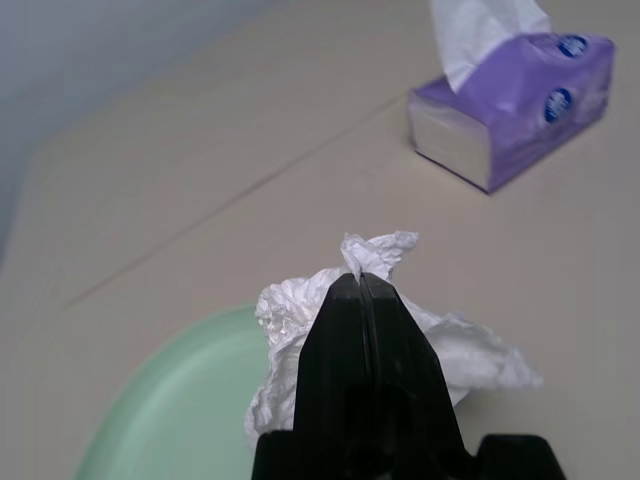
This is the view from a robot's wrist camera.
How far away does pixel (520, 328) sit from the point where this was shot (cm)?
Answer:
23.1
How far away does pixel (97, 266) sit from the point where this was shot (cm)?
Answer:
44.6
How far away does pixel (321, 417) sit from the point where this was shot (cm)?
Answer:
7.6
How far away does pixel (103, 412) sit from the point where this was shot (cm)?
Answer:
30.2
